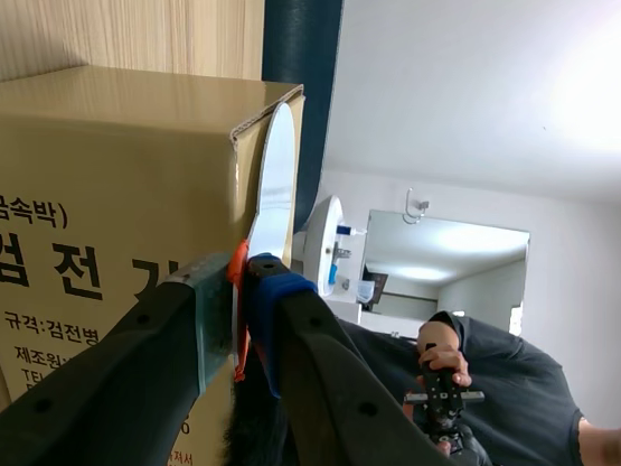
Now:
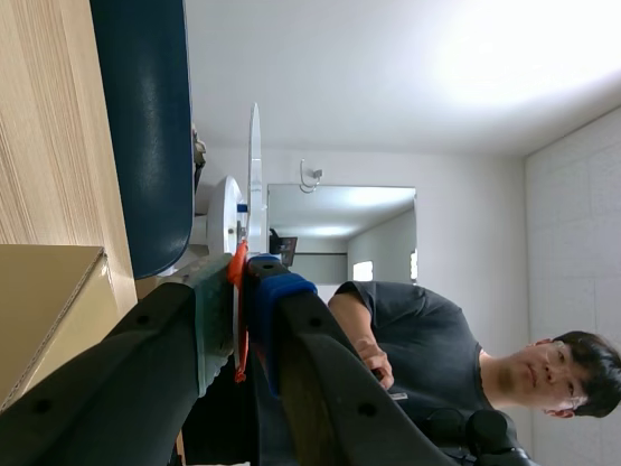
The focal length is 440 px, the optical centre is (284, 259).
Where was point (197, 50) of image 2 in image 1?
hidden
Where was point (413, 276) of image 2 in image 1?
[513, 332]
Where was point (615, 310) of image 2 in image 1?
out of view
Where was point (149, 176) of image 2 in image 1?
hidden
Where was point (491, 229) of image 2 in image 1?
[615, 291]
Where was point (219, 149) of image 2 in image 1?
[329, 171]
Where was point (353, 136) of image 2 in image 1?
[467, 171]
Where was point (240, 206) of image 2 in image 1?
[339, 228]
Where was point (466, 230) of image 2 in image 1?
[583, 288]
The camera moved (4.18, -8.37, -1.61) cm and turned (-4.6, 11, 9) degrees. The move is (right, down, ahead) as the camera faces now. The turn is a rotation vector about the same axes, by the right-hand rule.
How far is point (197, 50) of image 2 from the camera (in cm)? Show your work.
Match in image 1: hidden, so can't triangulate
Depth by eye: about 171.0 cm
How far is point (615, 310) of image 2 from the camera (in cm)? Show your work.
Match in image 1: out of view, so can't triangulate
Depth by eye: about 197.0 cm
